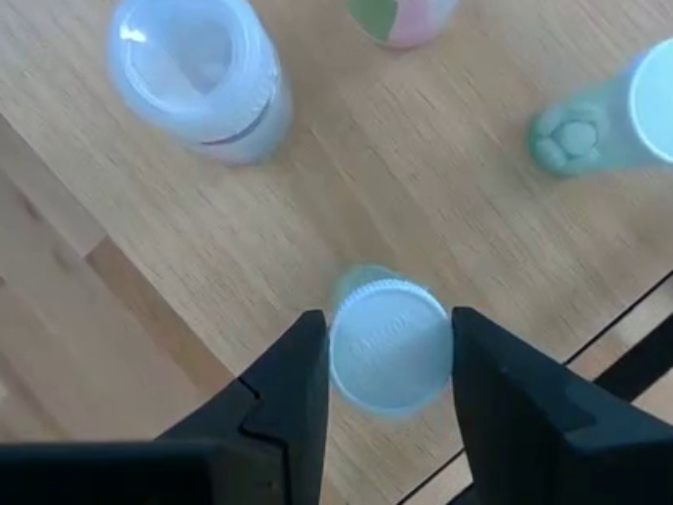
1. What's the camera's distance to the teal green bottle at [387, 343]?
approximately 10.6 cm
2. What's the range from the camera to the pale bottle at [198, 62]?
approximately 9.5 cm
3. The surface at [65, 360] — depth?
approximately 31.4 cm
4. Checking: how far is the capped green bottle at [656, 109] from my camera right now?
approximately 10.2 cm
